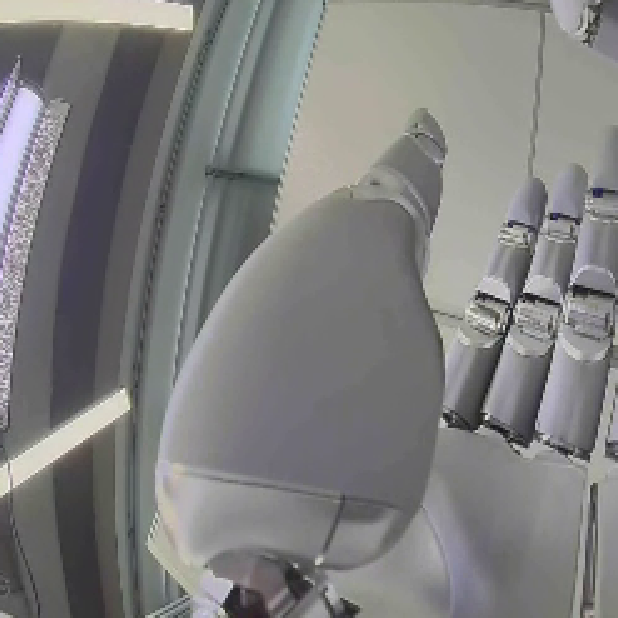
How far from the camera would you say pixel 291,28 is?
(1) 162 cm (2) 78 cm (3) 336 cm (4) 696 cm
(1) 162 cm
In terms of distance to the camera, which is greater: pixel 366,136 or pixel 183,86?
(1) pixel 366,136 (2) pixel 183,86
(2) pixel 183,86
What distance is pixel 126,364 from the camera at?
(1) 114 cm (2) 191 cm
(2) 191 cm
Need to know the nearer one: pixel 143,481 or pixel 494,173.
(1) pixel 494,173 (2) pixel 143,481
(1) pixel 494,173
How far away from the viewer does pixel 314,16 sit?
(1) 253 cm (2) 148 cm (3) 732 cm (4) 430 cm
(2) 148 cm
